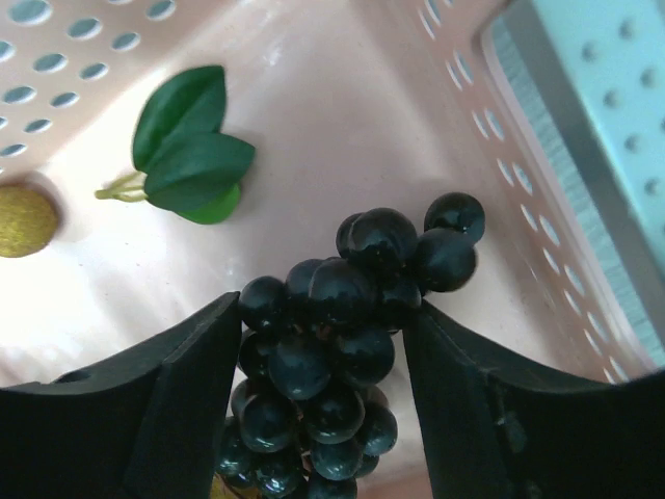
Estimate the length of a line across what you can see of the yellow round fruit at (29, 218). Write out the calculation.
Actual size ~ 2.5 cm
Edge pixels: (29, 189), (29, 254)
Apparent size = 254 - 189 = 65 px
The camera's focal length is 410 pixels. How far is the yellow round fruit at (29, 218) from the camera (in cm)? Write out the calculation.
Distance = focal length * actual size / apparent size = 410 * 2.5 / 65 = 15.8 cm
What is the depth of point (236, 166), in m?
0.136
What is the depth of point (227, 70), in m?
0.135
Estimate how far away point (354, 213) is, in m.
0.143
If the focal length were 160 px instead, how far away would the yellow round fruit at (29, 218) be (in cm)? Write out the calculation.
Distance = focal length * actual size / apparent size = 160 * 2.5 / 65 = 6.2 cm
